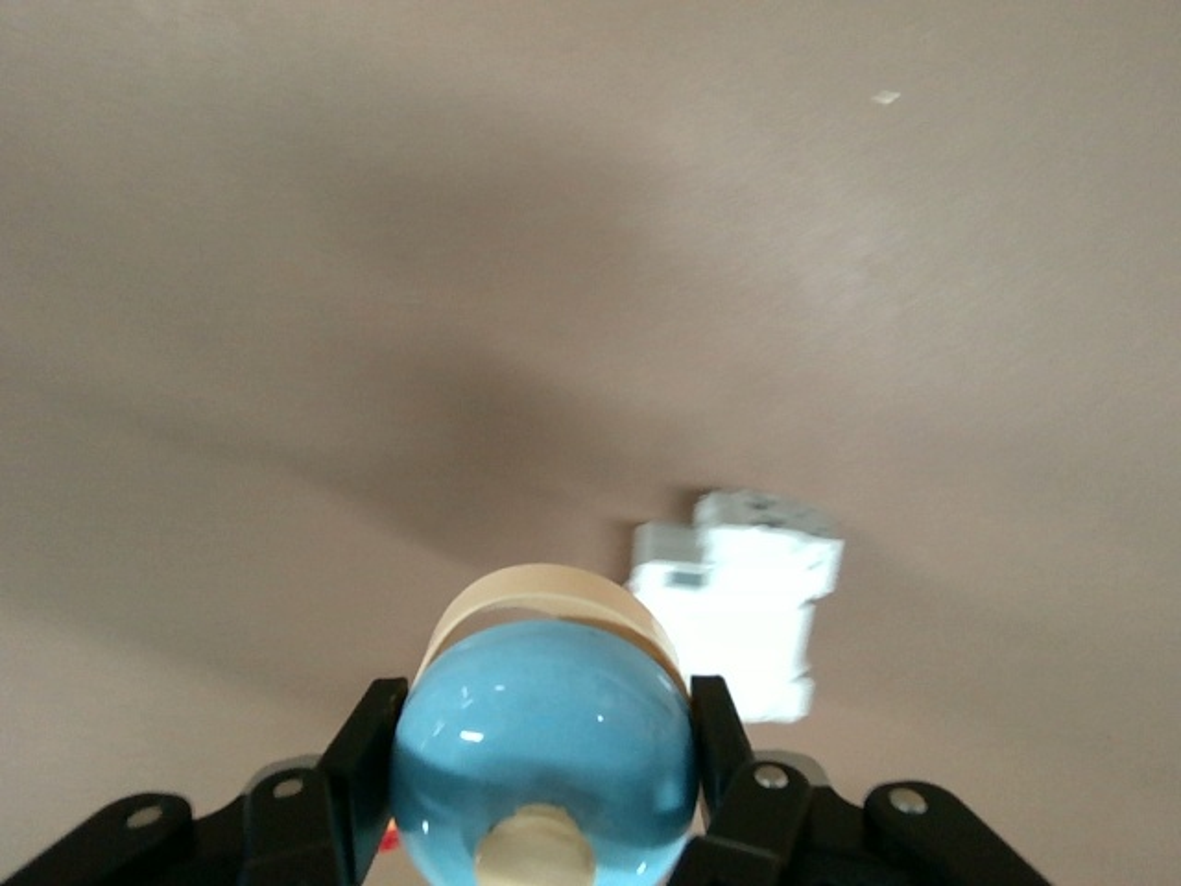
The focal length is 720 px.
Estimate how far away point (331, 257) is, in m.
0.254
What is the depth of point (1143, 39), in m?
0.217
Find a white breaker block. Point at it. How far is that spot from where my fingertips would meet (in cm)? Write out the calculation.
Where the fingertips would meet: at (547, 705), depth ~ 16.4 cm
White breaker block: at (731, 582), depth ~ 24.3 cm
Forward = object depth - fingertip depth = 24.3 - 16.4 = 7.9 cm
Right of the fingertips ~ 5.7 cm
Down from the fingertips ~ -1.3 cm
Straight-line distance = sqrt(forward**2 + right**2 + down**2) = sqrt(7.9**2 + 5.7**2 + (-1.3)**2) = 9.8 cm
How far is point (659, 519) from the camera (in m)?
0.275
